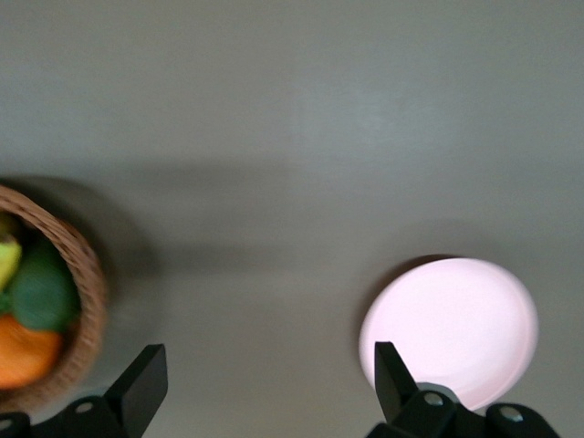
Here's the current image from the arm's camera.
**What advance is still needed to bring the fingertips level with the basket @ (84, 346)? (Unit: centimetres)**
About 16.8 cm, forward only.

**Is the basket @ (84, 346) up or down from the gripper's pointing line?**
It's down in the gripper's frame.

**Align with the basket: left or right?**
Left, no doubt.

